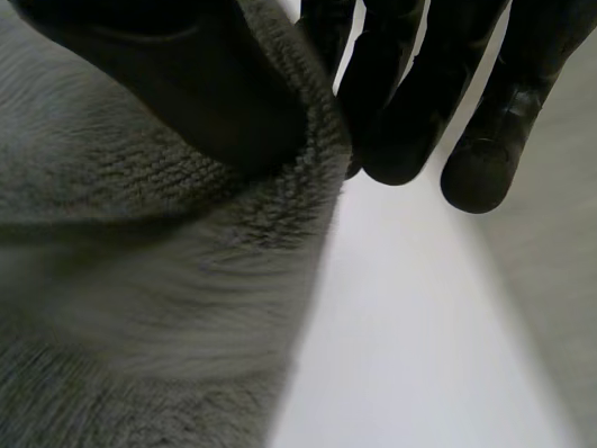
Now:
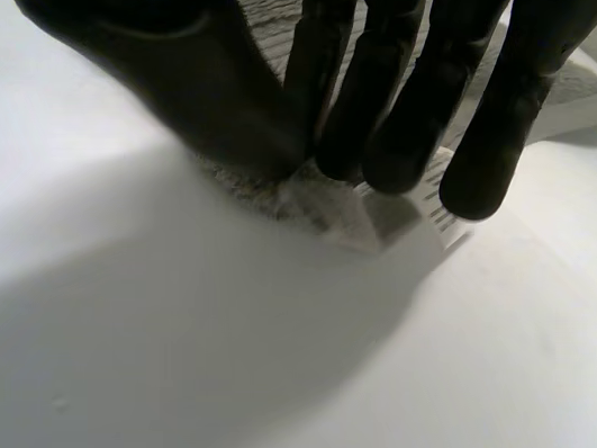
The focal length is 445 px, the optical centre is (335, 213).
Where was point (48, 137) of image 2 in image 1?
out of view
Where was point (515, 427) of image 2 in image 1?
out of view
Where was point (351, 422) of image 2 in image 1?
out of view
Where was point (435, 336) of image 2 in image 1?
out of view
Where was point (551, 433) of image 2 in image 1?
out of view
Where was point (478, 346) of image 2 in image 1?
out of view
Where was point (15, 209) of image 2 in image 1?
out of view
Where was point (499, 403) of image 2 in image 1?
out of view
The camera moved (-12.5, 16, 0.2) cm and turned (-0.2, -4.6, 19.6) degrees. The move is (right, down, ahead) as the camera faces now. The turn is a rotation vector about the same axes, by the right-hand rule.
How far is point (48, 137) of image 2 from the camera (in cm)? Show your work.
In image 1: out of view, so can't triangulate
Estimated depth ≈ 12.7 cm
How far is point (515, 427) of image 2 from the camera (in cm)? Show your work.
In image 1: out of view, so can't triangulate
Estimated depth ≈ 12.9 cm
